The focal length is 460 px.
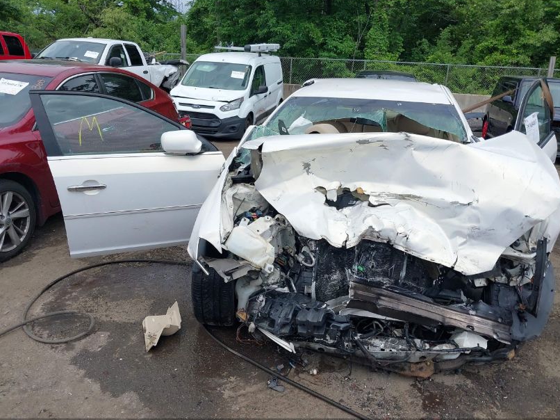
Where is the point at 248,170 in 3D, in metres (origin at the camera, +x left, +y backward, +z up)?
(0.24, -3.46, 0.30)

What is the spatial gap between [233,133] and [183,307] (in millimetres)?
6391

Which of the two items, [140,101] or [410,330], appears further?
[140,101]

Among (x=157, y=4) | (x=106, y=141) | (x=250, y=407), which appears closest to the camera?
(x=250, y=407)

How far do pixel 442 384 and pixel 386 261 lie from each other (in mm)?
913

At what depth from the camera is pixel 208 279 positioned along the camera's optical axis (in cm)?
304

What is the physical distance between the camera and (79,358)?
122 inches

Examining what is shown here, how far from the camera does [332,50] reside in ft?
55.0

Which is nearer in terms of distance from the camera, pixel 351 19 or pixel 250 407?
pixel 250 407

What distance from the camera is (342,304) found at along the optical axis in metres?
2.85

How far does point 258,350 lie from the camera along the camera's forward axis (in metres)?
3.24

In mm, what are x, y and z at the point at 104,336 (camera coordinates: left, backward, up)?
(1274, -3338, -921)

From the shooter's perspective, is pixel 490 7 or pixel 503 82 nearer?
pixel 503 82

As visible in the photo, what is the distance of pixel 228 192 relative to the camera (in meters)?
3.15

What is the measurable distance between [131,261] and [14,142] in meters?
1.49

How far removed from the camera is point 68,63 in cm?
548

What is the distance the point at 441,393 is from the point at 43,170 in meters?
3.96

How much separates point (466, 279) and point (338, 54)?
50.4 ft

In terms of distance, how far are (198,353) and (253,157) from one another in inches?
56.1

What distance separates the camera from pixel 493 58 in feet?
56.0

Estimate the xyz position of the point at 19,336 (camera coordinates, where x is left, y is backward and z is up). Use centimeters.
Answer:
(186, -330, -91)

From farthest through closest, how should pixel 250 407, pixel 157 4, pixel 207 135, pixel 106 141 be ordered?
pixel 157 4, pixel 207 135, pixel 106 141, pixel 250 407

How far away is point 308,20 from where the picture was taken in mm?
16687
